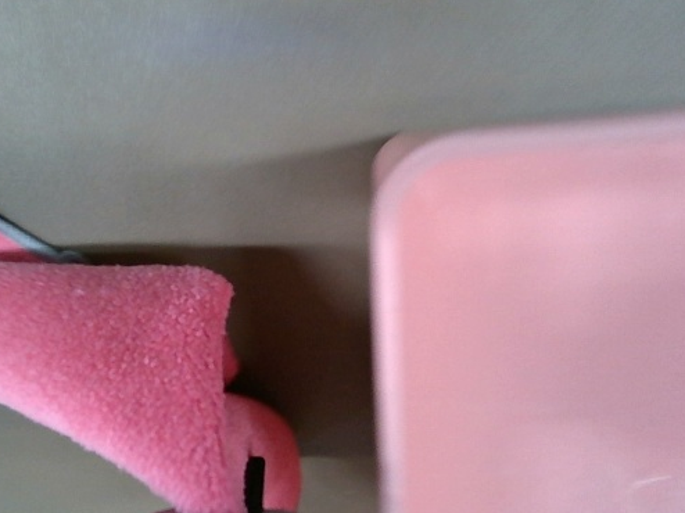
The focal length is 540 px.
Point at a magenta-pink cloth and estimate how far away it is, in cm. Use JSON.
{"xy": [111, 354], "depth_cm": 15.1}
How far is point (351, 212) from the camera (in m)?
0.20
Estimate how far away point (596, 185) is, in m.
0.19
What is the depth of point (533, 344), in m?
0.21
